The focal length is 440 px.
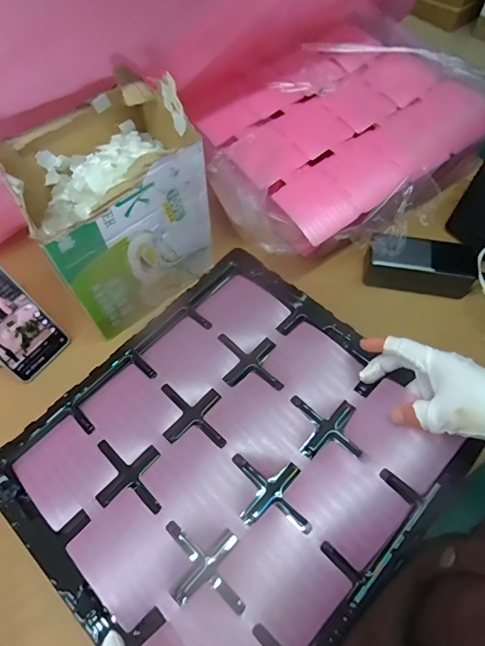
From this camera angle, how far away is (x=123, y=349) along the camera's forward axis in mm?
489

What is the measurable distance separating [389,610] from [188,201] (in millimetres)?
422

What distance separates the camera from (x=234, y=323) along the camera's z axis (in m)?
0.502

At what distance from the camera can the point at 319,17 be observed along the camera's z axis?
77.3 cm

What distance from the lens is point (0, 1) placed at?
0.616 m

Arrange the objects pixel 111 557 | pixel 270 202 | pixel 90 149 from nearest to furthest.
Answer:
1. pixel 111 557
2. pixel 90 149
3. pixel 270 202

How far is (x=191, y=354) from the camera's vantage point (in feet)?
1.586

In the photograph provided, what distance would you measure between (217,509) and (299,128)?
49.3 cm

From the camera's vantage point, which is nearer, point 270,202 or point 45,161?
point 45,161

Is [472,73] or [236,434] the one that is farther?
[472,73]

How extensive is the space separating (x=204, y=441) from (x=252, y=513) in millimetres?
78

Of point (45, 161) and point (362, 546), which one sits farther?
point (45, 161)

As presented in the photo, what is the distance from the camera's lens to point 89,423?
448 mm

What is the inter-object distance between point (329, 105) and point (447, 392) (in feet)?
1.508

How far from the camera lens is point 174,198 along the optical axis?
472 mm

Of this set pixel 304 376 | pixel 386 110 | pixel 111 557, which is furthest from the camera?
pixel 386 110

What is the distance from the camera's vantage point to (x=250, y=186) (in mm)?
588

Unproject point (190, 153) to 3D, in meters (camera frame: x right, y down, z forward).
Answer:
(-0.052, -0.169, 0.437)

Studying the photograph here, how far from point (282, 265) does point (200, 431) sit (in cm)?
28.6

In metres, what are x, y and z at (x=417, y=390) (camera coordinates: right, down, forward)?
(0.166, 0.064, 0.427)

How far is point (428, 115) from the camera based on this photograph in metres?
0.639

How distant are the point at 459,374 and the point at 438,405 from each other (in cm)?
3.1

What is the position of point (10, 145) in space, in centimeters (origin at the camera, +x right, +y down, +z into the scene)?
(-24.1, -18.4, 45.0)
